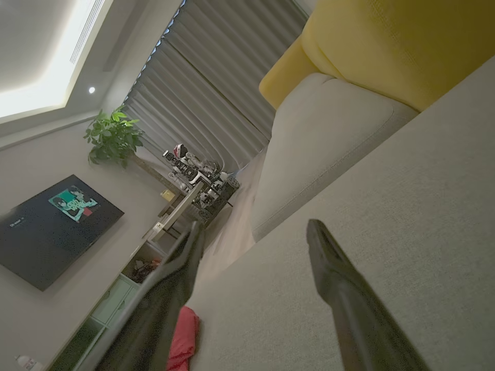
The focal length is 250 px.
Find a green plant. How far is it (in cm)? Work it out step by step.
Location: (112, 135)
Endpoints: (95, 163), (128, 118)
Span in pixels = sqrt((128 - 95)^2 + (163 - 118)^2) = 56 px
Physical span: about 75.7 cm
Depth = focal length * physical span / span in pixels = 250 * 75.7 / 56 = 337.9 cm
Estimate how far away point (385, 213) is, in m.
0.308
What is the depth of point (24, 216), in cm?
232.1
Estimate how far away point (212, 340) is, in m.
0.437
